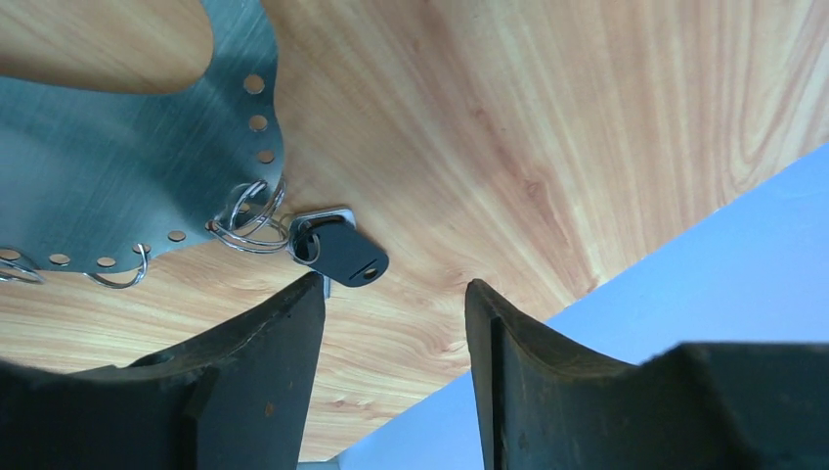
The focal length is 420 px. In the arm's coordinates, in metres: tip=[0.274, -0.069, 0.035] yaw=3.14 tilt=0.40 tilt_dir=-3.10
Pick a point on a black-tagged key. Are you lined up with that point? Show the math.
Black-tagged key: at (346, 258)
Going straight down, the gripper lands at: (375, 244)
Offset right in the image ≈ -0.012 m
Offset up in the image ≈ -0.002 m
Image right, in the arm's axes = (cos(yaw), sin(yaw)) = (cos(3.14), sin(3.14)) = (-1.000, 0.002)
Image up, in the arm's axes = (-sin(yaw), cos(yaw)) = (-0.002, -1.000)
Move = offset right × image right + offset up × image up = -0.012 × (-1.000, 0.002) + (-0.002) × (-0.002, -1.000) = (0.012, 0.002) m
Target = tip + move = (0.274, -0.069) + (0.012, 0.002) = (0.286, -0.067) m
Length of the move = √(0.012² + 0.002²) = 0.012 m
Lined up (within 0.02 m)? 0.012 < 0.02, so yes
